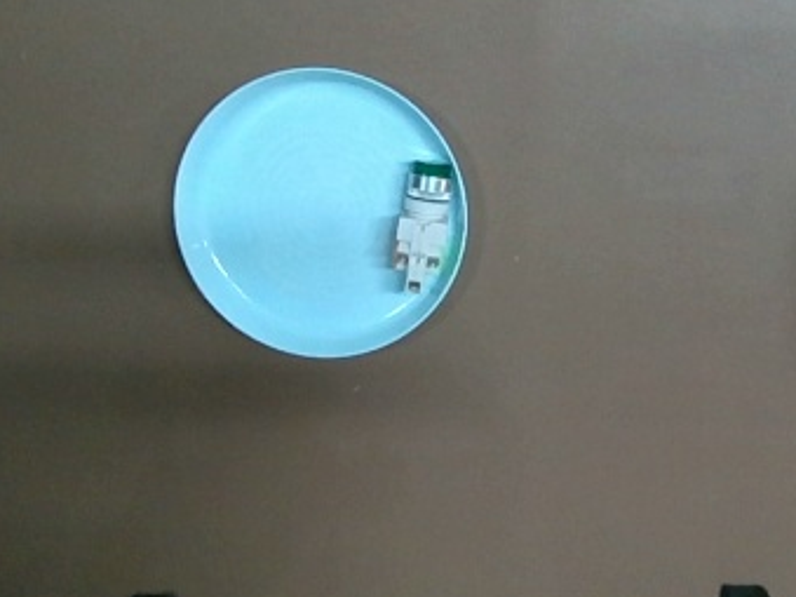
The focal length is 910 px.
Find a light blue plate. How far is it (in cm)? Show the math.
Pixel: (294, 172)
Edge pixels: (174, 212), (466, 212)
Apparent span = 466 - 174 = 292 px
Real span ≈ 18.6 cm
Distance from the camera = focal length · real span / apparent span = 910 · 18.6 / 292 = 58.0 cm
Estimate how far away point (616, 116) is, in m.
0.576
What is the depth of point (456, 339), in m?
0.608
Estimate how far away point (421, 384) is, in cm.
61.5
